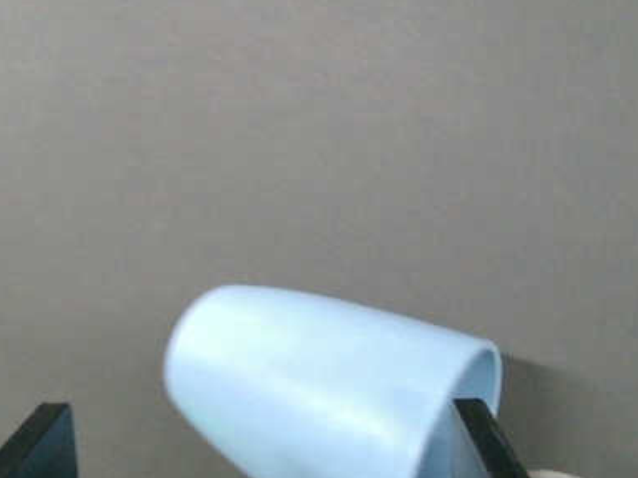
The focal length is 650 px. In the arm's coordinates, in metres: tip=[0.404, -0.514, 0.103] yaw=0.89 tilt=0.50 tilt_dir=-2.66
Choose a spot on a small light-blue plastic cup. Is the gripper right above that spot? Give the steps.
Small light-blue plastic cup: at (324, 395)
Going straight down, the gripper lands at: (308, 421)
Offset right in the image ≈ 0.004 m
Offset up in the image ≈ 0.007 m
Image right, in the arm's axes = (cos(yaw), sin(yaw)) = (cos(0.89), sin(0.89)) = (0.629, 0.777)
Image up, in the arm's axes = (-sin(yaw), cos(yaw)) = (-0.777, 0.629)
Move = offset right × image right + offset up × image up = 0.004 × (0.629, 0.777) + 0.007 × (-0.777, 0.629) = (-0.003, 0.008) m
New position = tip + move = (0.404, -0.514) + (-0.003, 0.008) = (0.401, -0.506) m
Length of the move = √((-0.003)² + 0.008²) = 0.009 m
Lined up (within 0.02 m)? 0.009 < 0.02, so yes
